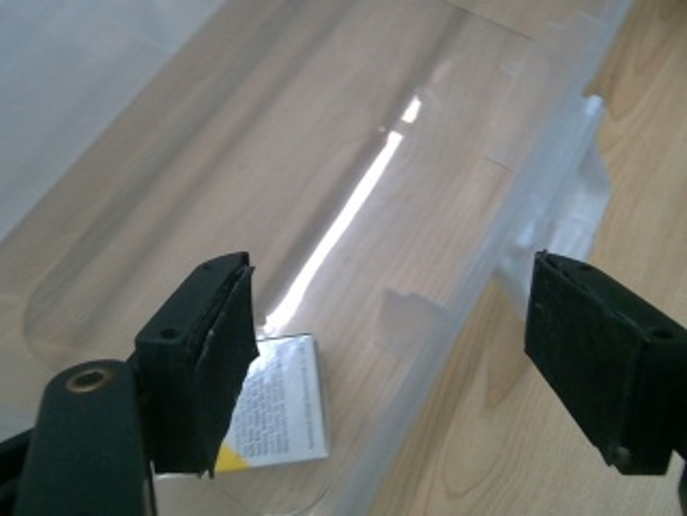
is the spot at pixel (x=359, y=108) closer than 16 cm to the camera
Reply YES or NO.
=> NO
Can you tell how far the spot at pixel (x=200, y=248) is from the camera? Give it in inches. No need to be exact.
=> About 10 in.
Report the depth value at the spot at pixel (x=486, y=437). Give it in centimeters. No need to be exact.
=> 21 cm or so.
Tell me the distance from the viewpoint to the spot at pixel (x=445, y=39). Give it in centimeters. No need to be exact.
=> The depth is 29 cm.
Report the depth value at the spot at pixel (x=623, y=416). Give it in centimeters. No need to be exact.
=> About 7 cm.
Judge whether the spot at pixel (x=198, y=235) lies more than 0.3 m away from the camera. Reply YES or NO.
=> NO
